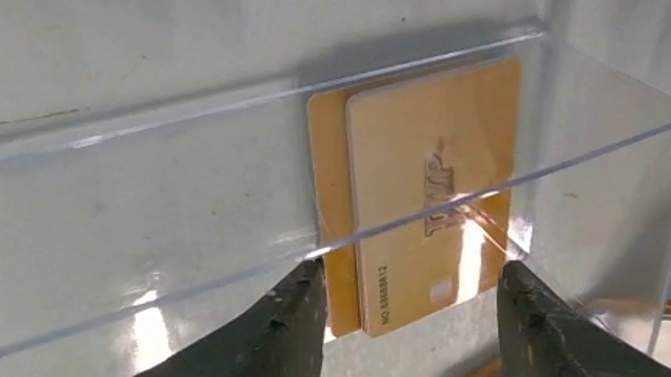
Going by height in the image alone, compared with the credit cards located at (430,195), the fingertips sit lower.
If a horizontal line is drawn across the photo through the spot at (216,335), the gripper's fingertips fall above it.
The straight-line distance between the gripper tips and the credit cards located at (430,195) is 2.5 inches.
